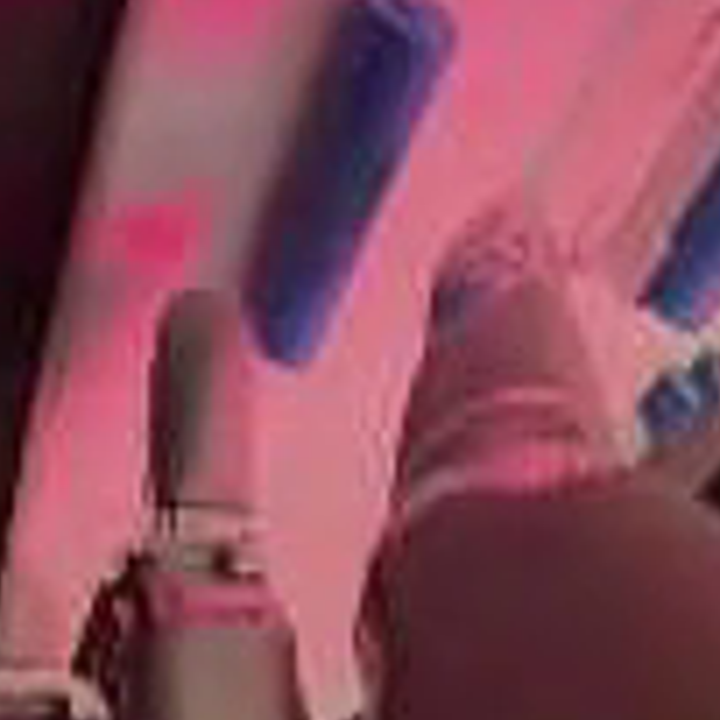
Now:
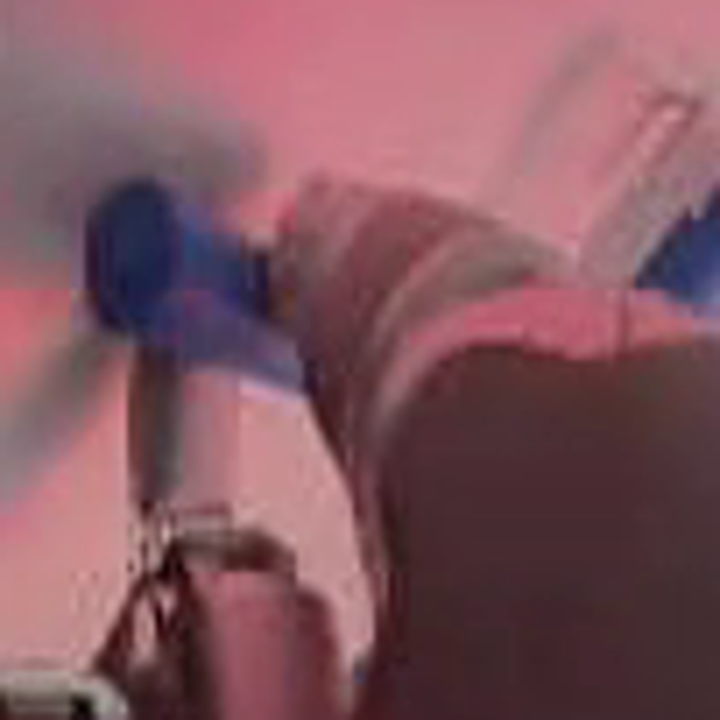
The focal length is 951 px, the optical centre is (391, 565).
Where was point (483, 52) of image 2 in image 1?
[573, 5]
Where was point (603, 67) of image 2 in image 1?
[673, 13]
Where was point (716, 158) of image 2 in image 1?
out of view
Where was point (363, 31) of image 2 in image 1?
out of view
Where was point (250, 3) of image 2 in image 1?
out of view
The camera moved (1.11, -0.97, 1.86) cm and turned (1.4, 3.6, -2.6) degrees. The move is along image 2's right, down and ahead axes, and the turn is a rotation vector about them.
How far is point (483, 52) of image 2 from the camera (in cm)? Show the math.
Match in image 1: (573, 5)
Lens distortion: too large to triangulate
Depth ≈ 13.2 cm
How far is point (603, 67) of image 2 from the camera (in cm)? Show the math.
Match in image 1: (673, 13)
Lens distortion: too large to triangulate
Depth ≈ 15.8 cm
